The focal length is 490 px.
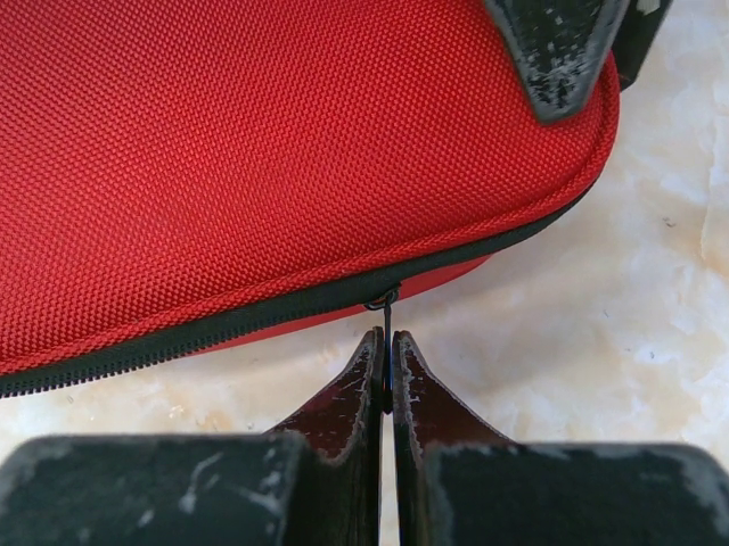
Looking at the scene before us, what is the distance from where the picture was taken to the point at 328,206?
0.443 feet

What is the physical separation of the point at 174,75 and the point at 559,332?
185 mm

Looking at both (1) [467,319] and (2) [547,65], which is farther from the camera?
(1) [467,319]

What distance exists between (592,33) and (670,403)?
0.183 meters

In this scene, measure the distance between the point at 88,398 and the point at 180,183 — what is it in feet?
0.437

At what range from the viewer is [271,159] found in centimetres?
13.9

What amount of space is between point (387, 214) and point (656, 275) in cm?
16.3

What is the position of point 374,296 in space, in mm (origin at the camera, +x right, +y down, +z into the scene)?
(3, 7, 143)

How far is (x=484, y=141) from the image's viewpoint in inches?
5.30

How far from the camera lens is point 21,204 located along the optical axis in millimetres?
140

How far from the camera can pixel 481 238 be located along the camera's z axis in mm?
137

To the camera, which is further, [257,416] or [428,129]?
[257,416]

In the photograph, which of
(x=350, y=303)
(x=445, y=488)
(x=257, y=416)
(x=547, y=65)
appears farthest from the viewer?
(x=257, y=416)

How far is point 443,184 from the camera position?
0.438 feet

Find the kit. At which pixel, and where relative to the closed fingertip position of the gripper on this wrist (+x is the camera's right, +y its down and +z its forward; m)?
(205, 149), offset (-0.052, -0.056, -0.008)

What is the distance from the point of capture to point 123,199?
0.139 meters

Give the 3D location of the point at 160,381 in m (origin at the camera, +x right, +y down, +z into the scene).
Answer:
(-0.089, 0.048, 0.222)

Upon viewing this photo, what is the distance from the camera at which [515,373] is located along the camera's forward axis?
22.0 cm
